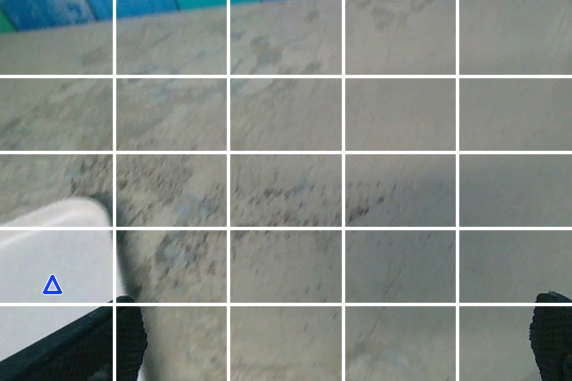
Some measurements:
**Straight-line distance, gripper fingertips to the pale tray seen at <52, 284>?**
10.1 inches

